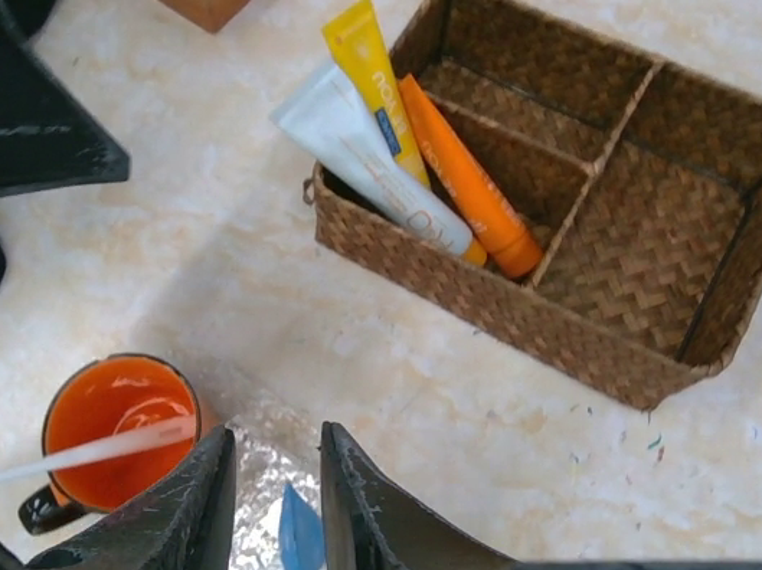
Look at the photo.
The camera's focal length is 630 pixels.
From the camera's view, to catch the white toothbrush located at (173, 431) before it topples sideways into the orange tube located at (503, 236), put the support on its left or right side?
right
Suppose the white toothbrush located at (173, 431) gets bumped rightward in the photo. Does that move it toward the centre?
yes
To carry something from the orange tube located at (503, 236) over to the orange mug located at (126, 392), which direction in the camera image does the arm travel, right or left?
left
